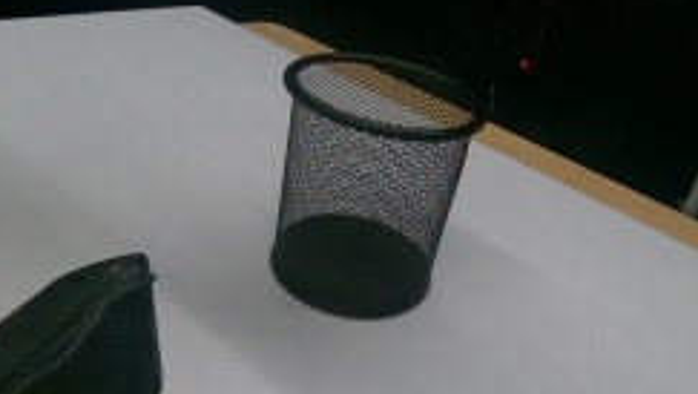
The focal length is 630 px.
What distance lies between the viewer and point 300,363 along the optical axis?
260mm

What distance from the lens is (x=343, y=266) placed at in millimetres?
281

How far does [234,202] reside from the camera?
361 mm

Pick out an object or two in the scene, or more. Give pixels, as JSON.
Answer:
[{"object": "mesh cup", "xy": [369, 188]}]

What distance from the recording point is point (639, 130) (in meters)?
1.644

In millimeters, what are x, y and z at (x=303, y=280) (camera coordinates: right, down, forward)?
(-21, 39, 293)

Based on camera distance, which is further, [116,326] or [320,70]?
[320,70]

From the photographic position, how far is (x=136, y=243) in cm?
31.3

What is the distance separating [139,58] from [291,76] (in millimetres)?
297

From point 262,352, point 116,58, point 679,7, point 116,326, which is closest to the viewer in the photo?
point 116,326

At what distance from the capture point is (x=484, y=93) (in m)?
1.923

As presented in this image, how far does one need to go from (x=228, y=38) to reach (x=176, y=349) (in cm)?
41.8

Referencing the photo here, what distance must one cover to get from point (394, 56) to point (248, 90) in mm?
1161

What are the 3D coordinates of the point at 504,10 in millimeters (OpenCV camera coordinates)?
(451, -538, 1812)

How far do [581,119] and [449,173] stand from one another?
1689 mm

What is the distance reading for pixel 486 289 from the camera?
1.075ft

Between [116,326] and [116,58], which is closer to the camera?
[116,326]

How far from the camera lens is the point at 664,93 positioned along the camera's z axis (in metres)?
1.575
